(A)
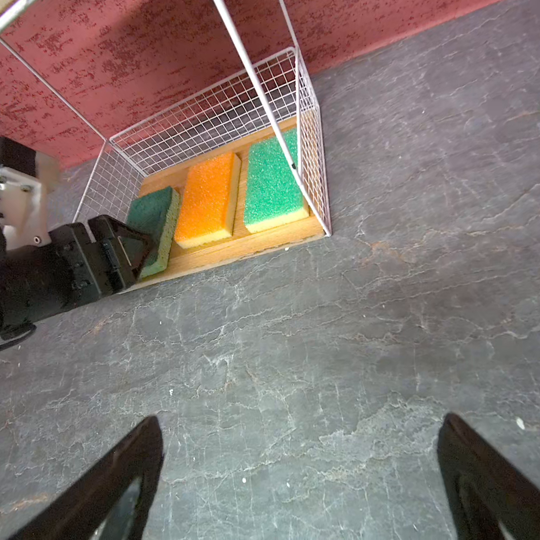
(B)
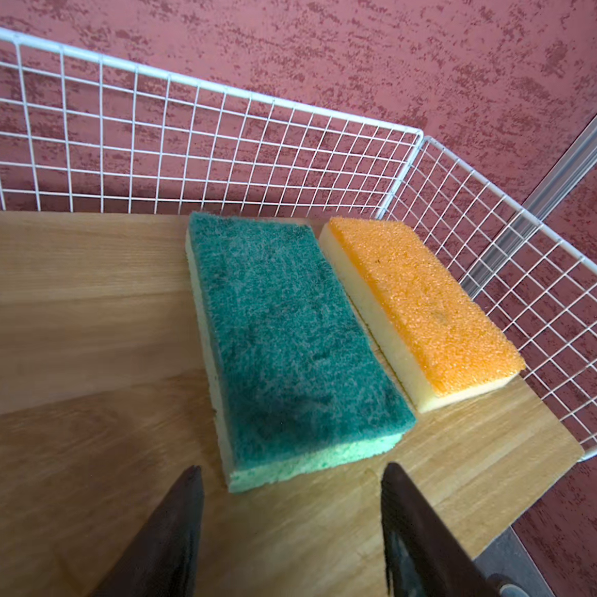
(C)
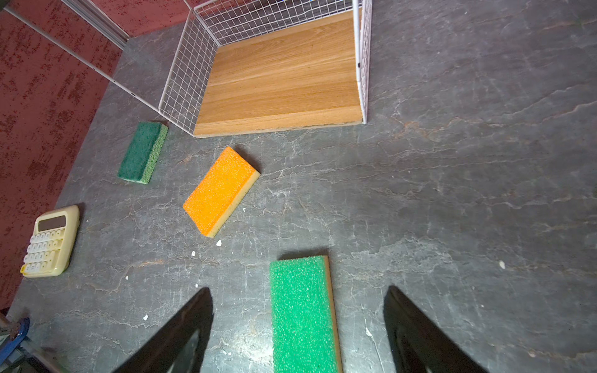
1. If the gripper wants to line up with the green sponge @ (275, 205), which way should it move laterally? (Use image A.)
Left.
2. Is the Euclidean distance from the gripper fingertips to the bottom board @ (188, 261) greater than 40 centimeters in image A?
No.
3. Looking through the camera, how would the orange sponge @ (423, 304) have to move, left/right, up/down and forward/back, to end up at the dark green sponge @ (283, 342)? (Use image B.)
Left: 7.4 centimeters / down: 1.1 centimeters / back: 5.4 centimeters.
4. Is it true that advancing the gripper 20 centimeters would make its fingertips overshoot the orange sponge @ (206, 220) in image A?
No.
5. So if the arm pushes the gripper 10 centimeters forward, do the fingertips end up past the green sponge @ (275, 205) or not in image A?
No.
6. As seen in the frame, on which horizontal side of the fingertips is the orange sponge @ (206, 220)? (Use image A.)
Left.
